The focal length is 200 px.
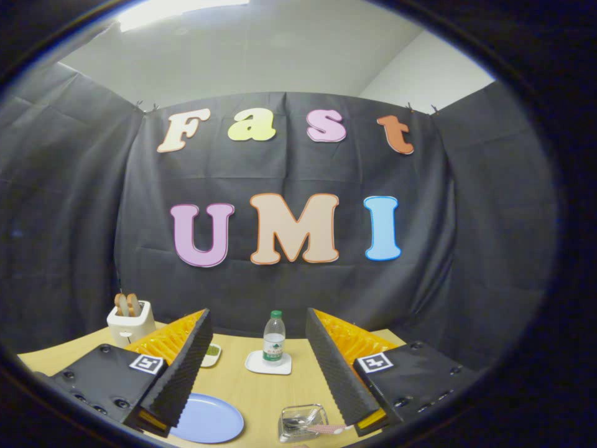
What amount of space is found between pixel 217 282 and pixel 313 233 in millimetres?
459

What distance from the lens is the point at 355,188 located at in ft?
2.796

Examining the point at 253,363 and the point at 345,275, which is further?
the point at 345,275

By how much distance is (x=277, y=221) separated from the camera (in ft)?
2.694

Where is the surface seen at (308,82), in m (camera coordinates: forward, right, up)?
(1.760, 0.209, 1.827)

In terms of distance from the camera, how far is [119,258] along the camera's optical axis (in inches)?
29.13

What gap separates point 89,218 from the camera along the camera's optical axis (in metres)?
0.603

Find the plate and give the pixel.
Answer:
(208, 419)

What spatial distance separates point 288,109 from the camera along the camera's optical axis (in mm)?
960

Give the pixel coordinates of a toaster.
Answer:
(129, 320)

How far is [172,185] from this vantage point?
2.754ft

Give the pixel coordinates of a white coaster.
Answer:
(260, 366)

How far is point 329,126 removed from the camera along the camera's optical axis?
93.3 centimetres

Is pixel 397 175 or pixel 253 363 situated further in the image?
pixel 397 175

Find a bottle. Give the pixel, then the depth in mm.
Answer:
[273, 336], 469 mm

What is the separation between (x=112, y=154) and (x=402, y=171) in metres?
1.550

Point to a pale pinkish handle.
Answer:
(325, 429)

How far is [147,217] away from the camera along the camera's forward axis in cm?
79.2

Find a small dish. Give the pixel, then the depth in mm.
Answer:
(212, 353), 470 mm

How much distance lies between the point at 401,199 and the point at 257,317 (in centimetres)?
85.1

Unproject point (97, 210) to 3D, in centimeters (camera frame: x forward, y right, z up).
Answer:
(64.8, -100.1, 10.0)

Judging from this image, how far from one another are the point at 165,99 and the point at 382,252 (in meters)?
2.445

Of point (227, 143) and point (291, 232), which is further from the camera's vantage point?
point (227, 143)
